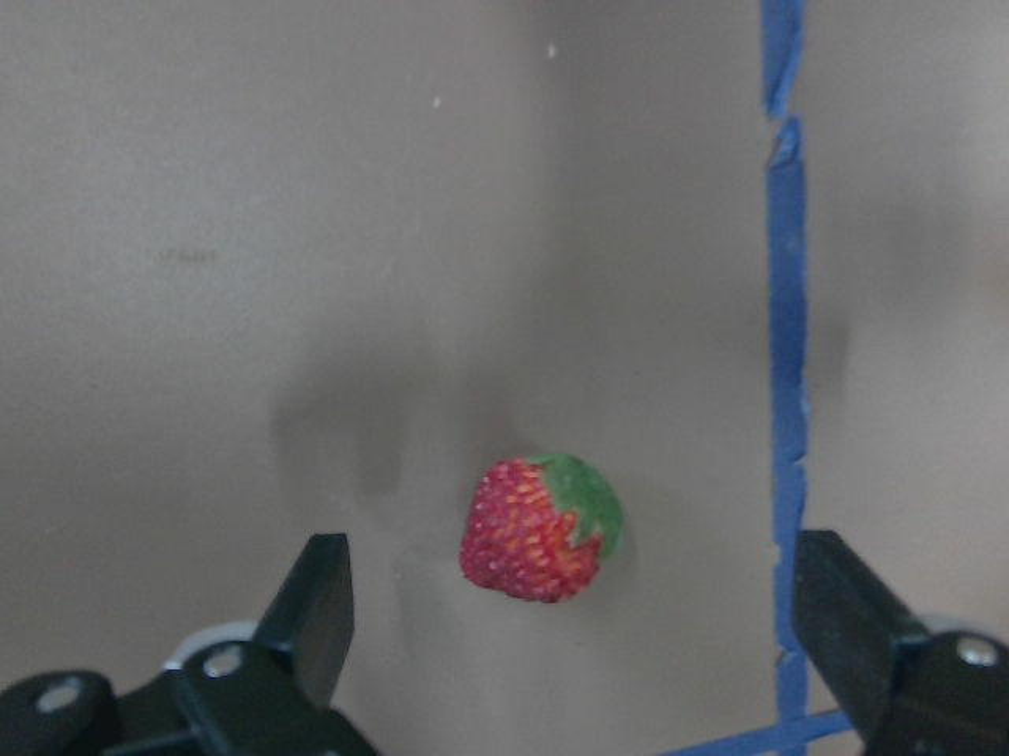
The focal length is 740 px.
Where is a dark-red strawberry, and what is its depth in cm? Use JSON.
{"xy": [544, 523], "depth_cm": 15.2}
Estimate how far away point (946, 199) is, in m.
0.174
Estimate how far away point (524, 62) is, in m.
0.148
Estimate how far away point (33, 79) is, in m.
0.134
